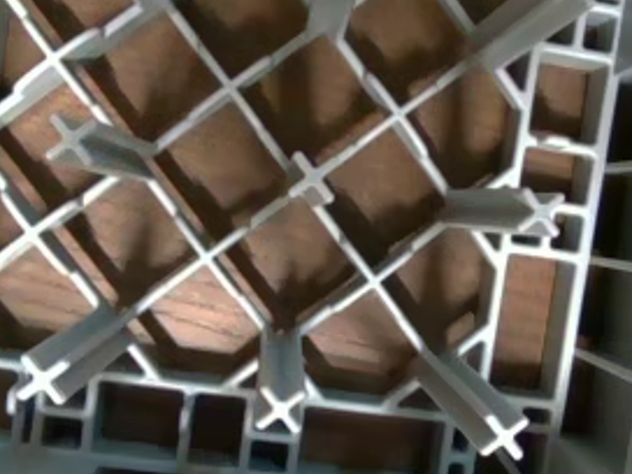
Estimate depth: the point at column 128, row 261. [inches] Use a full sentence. The estimated depth of the point at column 128, row 261 from the camera is 10.3 inches.
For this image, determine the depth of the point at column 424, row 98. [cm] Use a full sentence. The camera is separated from the point at column 424, row 98 by 24.3 centimeters.
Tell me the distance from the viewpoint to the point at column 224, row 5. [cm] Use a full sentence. Measured from the camera, the point at column 224, row 5 is 25.8 centimeters away.
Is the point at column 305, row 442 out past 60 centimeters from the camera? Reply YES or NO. NO
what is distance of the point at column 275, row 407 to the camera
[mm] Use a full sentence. The point at column 275, row 407 sits 171 millimeters from the camera.
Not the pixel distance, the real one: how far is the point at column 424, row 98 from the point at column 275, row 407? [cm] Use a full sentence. Measured in 3D, the distance from the point at column 424, row 98 to the point at column 275, row 407 is 11.9 centimeters.
